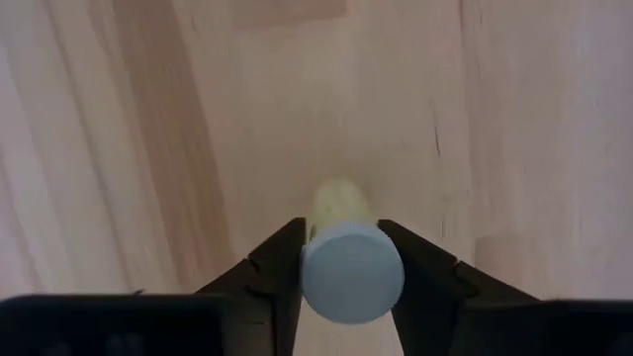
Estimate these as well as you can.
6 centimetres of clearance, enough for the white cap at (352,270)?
yes
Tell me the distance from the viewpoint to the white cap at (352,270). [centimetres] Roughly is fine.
8 centimetres
